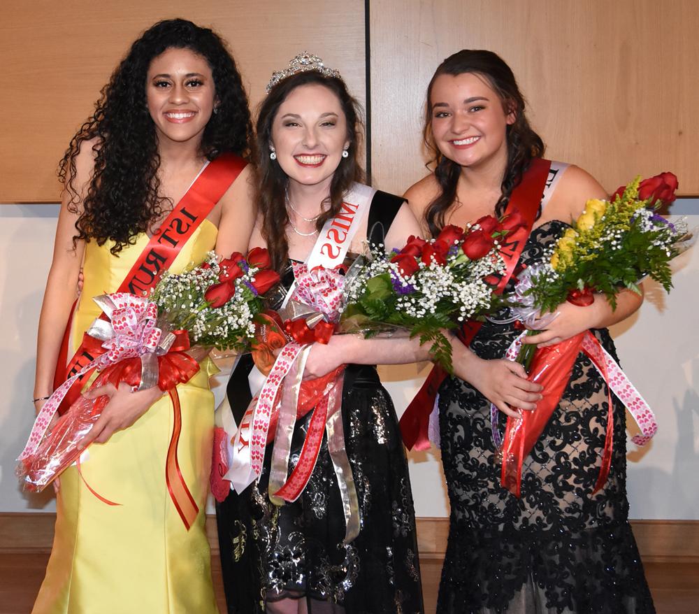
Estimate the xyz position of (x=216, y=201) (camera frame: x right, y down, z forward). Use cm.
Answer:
(-32, -26, 201)

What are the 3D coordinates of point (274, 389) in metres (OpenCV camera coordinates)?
(-0.16, 0.17, 1.73)

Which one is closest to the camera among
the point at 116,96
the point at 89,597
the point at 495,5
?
the point at 89,597

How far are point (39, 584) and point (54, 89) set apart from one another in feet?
5.80

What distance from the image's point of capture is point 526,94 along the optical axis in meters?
2.83

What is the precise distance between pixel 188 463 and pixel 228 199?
25.5 inches

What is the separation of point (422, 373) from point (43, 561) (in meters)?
1.65

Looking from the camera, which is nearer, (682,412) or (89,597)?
(89,597)

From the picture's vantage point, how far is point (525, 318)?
177 centimetres

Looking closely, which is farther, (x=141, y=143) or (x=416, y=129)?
(x=416, y=129)

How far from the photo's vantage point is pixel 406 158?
292 cm

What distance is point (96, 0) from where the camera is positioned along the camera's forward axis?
2.90m

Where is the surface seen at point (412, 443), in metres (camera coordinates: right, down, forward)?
(0.16, 0.35, 2.12)

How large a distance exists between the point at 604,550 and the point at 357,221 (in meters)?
0.91

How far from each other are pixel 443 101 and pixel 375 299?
2.05ft

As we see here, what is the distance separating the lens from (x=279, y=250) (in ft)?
6.33

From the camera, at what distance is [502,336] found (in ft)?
6.22

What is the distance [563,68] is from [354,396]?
5.16ft

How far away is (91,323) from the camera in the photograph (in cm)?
190

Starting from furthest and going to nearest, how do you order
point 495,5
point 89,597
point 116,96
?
point 495,5, point 116,96, point 89,597

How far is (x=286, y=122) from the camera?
1934 millimetres

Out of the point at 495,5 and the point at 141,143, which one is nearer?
the point at 141,143

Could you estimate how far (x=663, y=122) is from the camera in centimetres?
281
